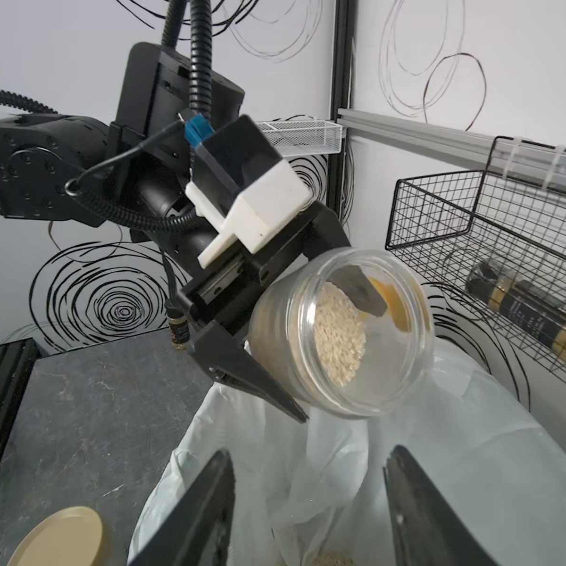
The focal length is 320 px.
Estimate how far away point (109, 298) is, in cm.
72.3
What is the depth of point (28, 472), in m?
0.469
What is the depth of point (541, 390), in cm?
46.0
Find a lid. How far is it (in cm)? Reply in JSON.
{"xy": [62, 541], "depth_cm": 31.0}
